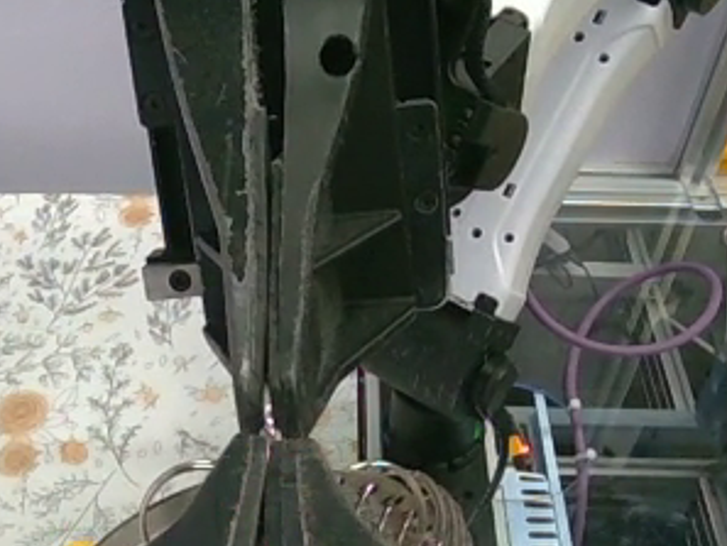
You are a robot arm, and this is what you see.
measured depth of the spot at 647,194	87.3 centimeters.
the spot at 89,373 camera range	69.2 centimeters.
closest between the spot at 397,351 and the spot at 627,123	The spot at 397,351.
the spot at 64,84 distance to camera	81.7 centimeters.
